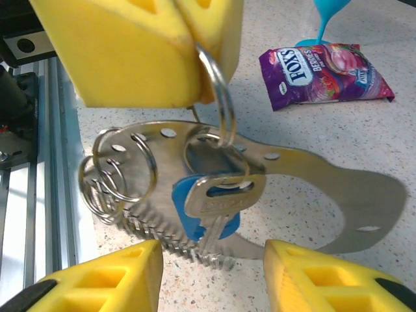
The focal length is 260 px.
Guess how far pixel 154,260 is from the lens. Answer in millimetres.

Approx. 84 mm.

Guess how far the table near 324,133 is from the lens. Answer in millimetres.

Approx. 321 mm.

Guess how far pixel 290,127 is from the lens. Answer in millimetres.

Approx. 330 mm.

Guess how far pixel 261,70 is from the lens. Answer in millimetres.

Approx. 409 mm.

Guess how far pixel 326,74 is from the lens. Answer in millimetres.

Approx. 348 mm.

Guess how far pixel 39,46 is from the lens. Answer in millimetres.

Approx. 106 mm.

